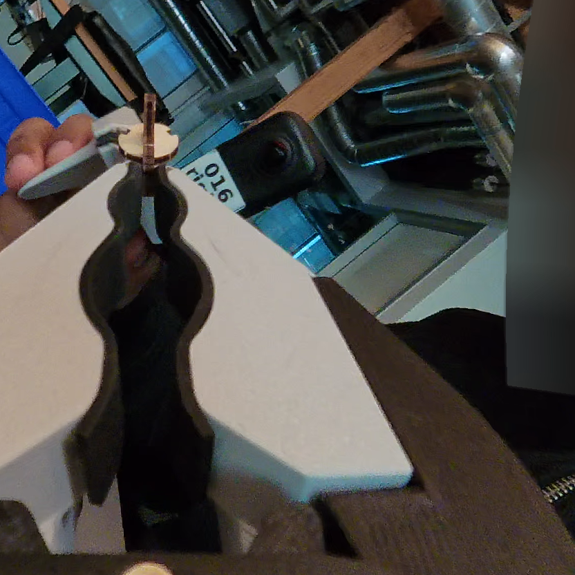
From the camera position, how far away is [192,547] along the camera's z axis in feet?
0.939

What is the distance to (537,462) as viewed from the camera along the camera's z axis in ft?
0.933

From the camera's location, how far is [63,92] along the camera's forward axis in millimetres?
2463

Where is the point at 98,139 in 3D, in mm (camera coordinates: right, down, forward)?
(-60, -47, 163)

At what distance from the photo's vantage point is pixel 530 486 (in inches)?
2.96

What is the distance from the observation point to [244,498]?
7.5 centimetres

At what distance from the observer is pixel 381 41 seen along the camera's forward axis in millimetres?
3173

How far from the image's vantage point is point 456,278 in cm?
346.6

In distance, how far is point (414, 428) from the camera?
78 millimetres

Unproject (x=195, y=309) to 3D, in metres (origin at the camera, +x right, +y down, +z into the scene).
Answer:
(-0.018, 0.003, 0.102)

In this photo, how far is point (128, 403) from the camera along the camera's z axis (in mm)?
351
